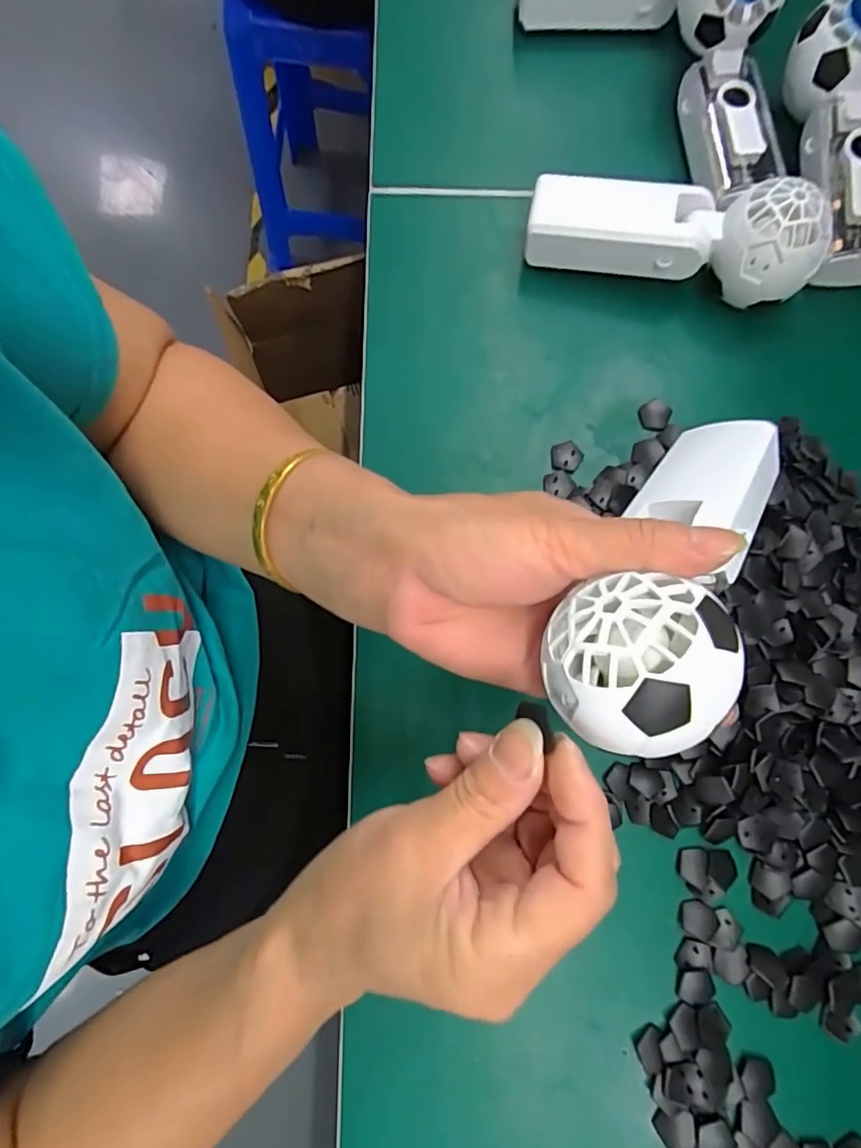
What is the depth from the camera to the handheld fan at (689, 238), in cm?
32.2
